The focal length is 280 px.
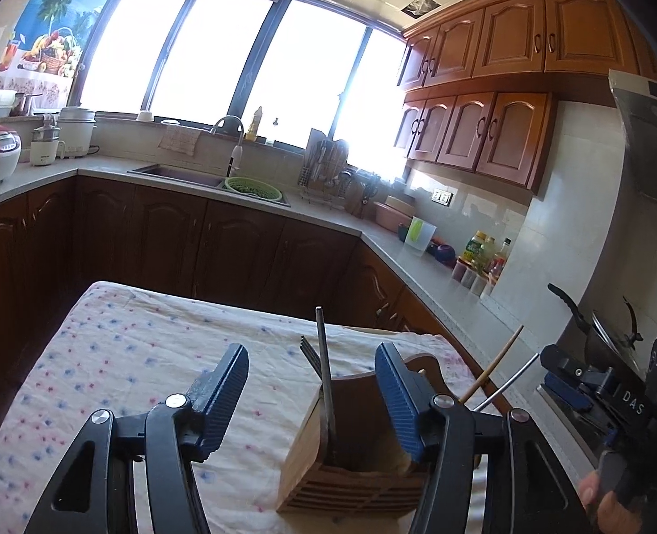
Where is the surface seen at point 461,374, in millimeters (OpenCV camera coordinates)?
(299, 233, 527)

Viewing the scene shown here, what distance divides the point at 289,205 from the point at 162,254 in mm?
652

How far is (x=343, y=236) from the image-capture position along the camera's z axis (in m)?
1.292

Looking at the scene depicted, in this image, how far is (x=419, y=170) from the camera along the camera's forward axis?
6.258 feet

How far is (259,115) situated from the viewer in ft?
4.761

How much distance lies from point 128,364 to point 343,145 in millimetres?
1548

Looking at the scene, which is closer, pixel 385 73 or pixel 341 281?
pixel 341 281

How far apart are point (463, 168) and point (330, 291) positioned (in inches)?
34.78

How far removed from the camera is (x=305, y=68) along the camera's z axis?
153.9 cm

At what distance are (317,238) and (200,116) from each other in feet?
3.967

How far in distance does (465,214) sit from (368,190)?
23.19 inches

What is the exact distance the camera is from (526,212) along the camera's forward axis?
100.6cm

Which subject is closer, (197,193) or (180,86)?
(197,193)

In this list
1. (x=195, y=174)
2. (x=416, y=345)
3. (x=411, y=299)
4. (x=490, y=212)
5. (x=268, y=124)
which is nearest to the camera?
(x=416, y=345)

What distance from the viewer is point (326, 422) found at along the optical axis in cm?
16.0

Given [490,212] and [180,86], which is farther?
[180,86]

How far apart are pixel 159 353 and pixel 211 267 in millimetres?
948

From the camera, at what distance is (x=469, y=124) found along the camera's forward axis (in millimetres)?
1048

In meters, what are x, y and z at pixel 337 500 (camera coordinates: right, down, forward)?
(0.012, 0.193, 0.169)

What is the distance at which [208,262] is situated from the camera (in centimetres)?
118.4

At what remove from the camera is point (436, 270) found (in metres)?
1.117

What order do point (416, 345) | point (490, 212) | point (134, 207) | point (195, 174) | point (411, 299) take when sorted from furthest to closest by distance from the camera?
1. point (195, 174)
2. point (490, 212)
3. point (134, 207)
4. point (411, 299)
5. point (416, 345)

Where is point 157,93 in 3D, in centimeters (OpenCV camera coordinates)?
(-113.1, -121.1, 134.1)
